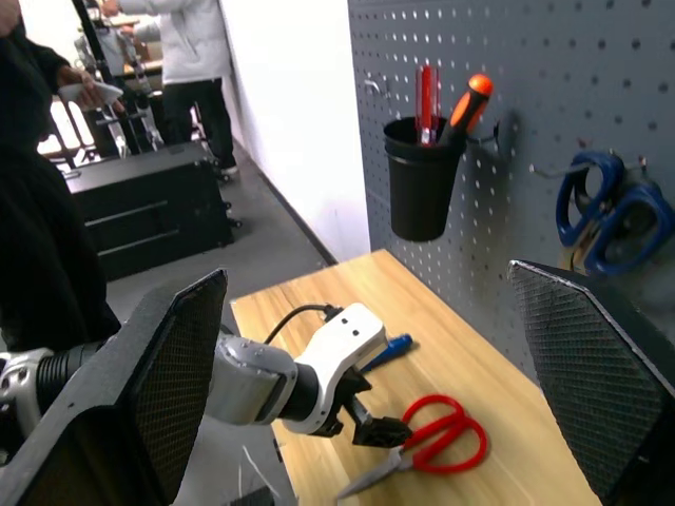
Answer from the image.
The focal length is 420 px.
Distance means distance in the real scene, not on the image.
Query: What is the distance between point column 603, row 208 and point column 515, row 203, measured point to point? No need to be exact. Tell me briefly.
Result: 127mm
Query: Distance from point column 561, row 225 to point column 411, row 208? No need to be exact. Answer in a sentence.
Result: It comes to 154mm.
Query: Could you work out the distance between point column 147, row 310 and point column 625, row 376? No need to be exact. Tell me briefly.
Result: About 81mm apart.
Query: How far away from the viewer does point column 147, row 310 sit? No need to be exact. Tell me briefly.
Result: Somewhere near 74mm.
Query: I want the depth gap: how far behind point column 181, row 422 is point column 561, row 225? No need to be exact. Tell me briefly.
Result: Approximately 256mm.
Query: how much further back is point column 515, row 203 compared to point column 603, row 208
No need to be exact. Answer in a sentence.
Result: Point column 515, row 203 is 126mm farther back.
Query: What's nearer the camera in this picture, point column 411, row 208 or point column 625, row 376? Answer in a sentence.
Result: Point column 625, row 376 is the nearer one.
